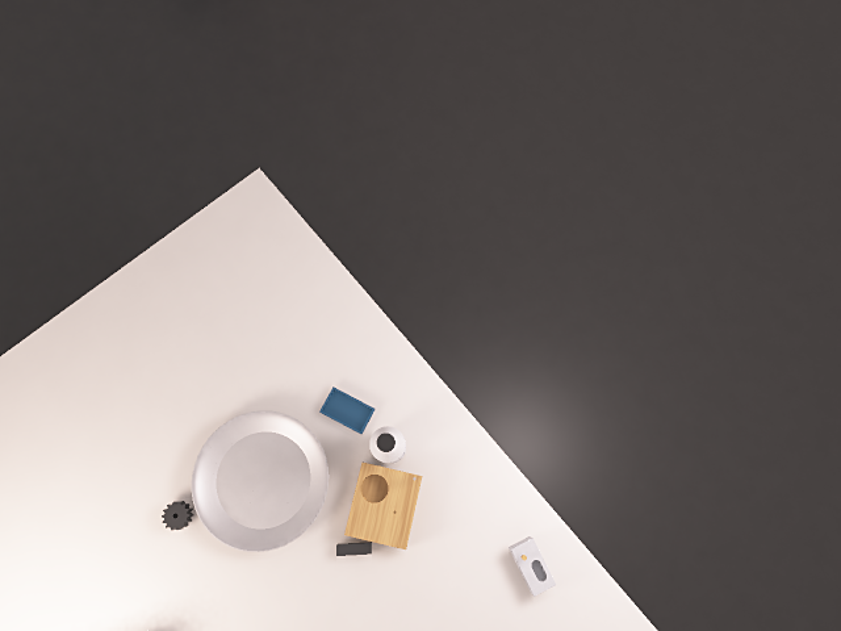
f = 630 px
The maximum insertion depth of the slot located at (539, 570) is 0.022 metres.
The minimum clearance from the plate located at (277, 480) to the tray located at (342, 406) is 0.038 metres.
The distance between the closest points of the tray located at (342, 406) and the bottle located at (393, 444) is 0.029 metres.
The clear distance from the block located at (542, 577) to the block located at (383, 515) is 0.179 metres.
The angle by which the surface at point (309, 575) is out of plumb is 90 deg.
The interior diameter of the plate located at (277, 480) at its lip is 0.244 metres.
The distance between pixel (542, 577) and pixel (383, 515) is 0.301 metres.
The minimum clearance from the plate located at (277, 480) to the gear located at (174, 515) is 0.014 metres.
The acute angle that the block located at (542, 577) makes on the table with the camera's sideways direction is 64 deg.
